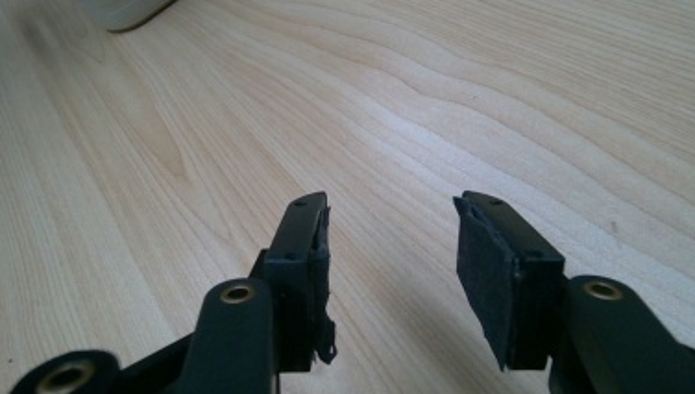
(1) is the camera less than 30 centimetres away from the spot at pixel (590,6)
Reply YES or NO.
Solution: YES.
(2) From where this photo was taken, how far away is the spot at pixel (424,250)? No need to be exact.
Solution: About 14 centimetres.
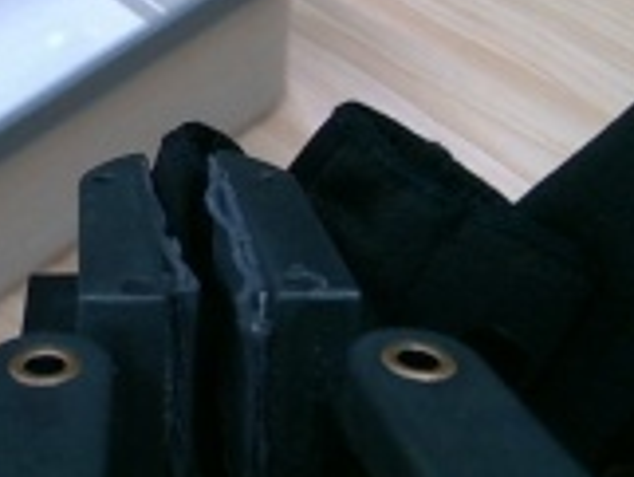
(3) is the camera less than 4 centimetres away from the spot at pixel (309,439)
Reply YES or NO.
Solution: NO.
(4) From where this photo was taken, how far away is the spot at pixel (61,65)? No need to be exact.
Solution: About 38 centimetres.
